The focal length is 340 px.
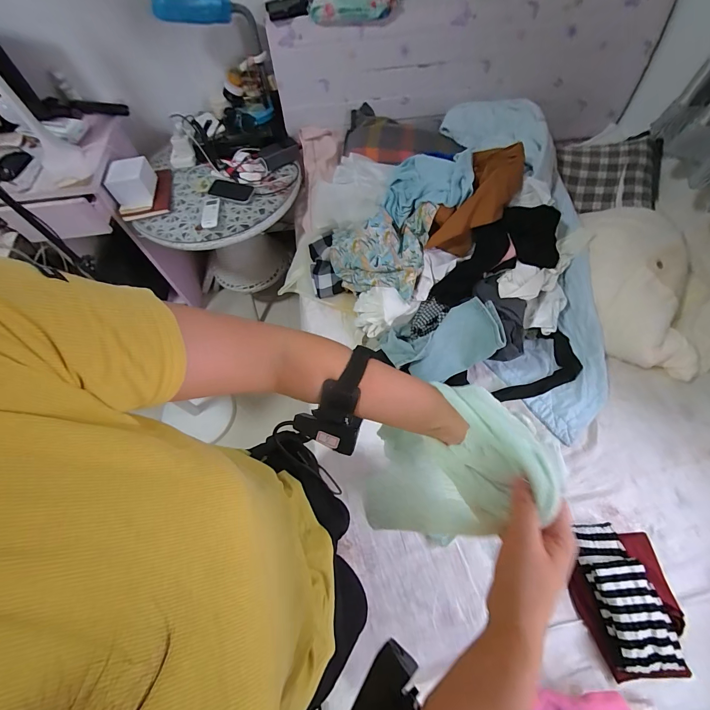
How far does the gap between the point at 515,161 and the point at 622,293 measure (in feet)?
1.49

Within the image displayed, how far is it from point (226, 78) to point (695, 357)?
1.64m

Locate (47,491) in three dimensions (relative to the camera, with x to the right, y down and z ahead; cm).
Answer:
(-14.4, 6.4, 15.7)

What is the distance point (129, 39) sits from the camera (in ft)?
3.31

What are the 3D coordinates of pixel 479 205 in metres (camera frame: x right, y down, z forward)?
(0.332, -0.399, 0.896)

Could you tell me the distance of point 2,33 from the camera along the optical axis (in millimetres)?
1042

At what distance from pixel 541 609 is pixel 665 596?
0.73 metres

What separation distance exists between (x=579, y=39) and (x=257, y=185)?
1.12 metres

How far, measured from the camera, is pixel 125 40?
1015 millimetres

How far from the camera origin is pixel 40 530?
0.494 ft

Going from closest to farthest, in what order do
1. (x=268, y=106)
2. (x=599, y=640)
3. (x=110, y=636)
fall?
(x=110, y=636) < (x=599, y=640) < (x=268, y=106)

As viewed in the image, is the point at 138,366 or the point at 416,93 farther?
the point at 416,93

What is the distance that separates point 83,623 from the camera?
0.487 feet

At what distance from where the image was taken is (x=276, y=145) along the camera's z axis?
3.822 feet

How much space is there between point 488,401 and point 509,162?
86.5 centimetres

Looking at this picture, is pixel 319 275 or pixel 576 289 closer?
pixel 576 289

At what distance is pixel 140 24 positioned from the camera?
3.128ft

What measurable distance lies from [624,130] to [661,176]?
363mm

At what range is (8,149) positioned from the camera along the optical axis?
41.08 inches

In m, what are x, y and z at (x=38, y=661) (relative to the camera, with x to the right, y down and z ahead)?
(-0.126, 0.122, 0.133)

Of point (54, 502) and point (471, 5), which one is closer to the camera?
point (54, 502)

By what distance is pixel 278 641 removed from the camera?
23.5 cm

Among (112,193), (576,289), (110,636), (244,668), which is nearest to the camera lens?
(110,636)
